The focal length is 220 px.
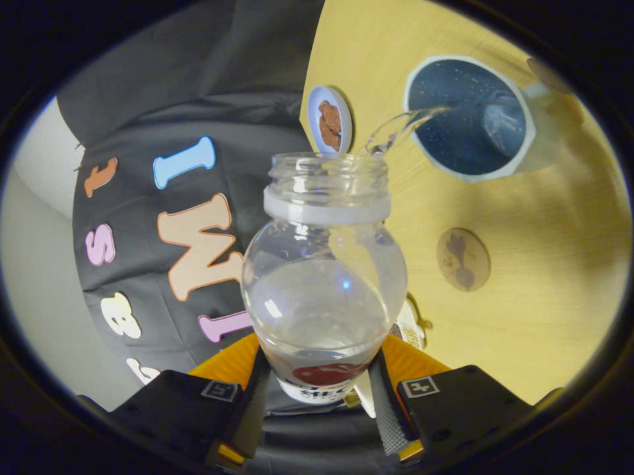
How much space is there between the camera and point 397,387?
0.06 m

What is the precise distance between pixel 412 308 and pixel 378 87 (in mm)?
436

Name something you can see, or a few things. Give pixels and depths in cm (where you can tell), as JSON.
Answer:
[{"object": "round brown coaster", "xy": [463, 259], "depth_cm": 22.4}, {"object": "clear plastic bottle", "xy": [324, 277]}, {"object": "dark blue cup", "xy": [469, 119]}, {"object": "yellow wooden counter", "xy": [554, 264]}]

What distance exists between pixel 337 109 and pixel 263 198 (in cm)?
43.3

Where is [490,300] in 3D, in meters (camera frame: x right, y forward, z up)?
(0.206, 0.185, -0.083)

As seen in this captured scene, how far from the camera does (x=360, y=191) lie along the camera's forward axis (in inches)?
2.46

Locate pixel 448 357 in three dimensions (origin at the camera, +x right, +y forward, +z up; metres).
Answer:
(0.232, 0.270, -0.239)

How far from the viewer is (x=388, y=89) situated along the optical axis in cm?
22.2

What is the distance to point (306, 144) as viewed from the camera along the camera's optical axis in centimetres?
73.2

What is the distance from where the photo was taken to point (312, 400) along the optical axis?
0.10m

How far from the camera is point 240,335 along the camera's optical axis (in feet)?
2.11

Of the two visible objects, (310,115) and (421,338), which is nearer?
(421,338)

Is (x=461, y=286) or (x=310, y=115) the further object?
(x=310, y=115)

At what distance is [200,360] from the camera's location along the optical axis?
0.61 m

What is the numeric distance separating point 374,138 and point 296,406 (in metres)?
1.04

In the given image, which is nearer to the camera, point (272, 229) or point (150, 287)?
point (272, 229)

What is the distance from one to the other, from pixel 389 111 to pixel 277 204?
11.59 inches

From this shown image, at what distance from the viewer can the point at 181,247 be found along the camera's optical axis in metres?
0.65
